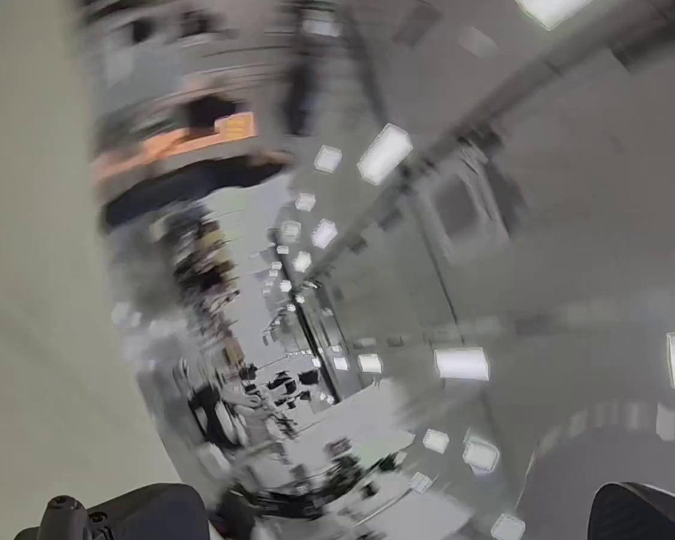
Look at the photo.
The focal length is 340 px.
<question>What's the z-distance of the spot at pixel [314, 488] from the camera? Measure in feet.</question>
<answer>The depth is 7.5ft.</answer>
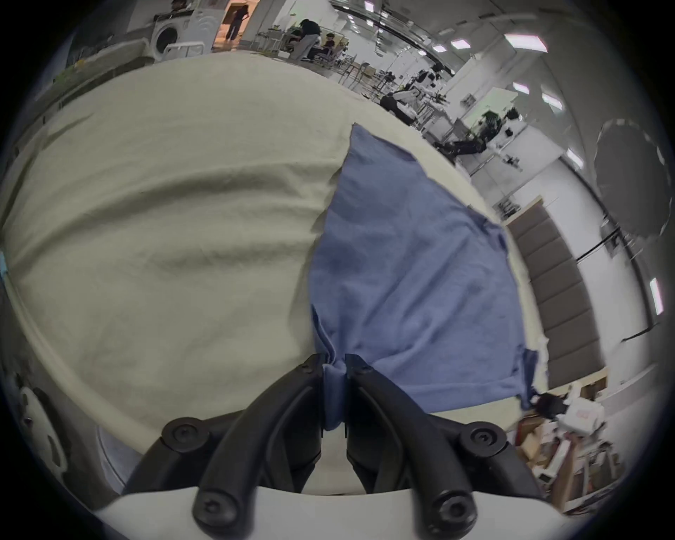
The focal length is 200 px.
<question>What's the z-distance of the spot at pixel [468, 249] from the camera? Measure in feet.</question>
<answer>The depth is 1.0ft.</answer>
